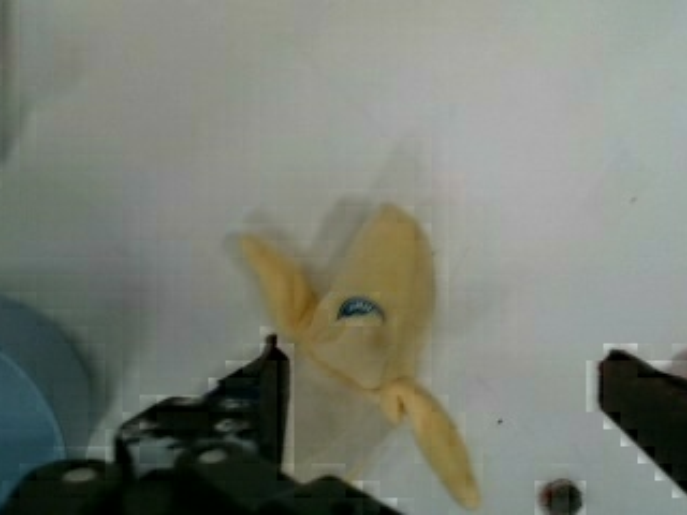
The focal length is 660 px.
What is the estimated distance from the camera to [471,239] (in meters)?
0.286

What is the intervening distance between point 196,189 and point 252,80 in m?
0.053

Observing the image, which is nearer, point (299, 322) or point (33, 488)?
point (33, 488)

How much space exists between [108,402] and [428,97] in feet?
0.626

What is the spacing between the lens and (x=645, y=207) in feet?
0.940

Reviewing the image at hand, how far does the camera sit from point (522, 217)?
0.286 m

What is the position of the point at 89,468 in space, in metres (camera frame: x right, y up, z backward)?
(-0.037, -0.031, -0.096)

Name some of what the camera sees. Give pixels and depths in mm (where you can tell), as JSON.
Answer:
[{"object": "banana", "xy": [363, 331]}, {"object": "white counter", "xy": [544, 162], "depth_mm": 286}]

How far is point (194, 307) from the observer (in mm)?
286

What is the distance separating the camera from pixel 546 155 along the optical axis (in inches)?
11.25

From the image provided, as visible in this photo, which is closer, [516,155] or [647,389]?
[647,389]

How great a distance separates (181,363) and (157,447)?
0.590ft

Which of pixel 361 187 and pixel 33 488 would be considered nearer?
pixel 33 488

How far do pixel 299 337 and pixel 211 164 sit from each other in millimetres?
84

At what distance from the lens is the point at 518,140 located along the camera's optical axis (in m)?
0.286

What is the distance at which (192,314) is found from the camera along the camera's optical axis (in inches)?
11.28

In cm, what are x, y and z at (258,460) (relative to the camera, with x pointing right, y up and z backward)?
(-1.3, -3.1, -10.2)

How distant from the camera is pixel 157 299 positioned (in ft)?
0.940
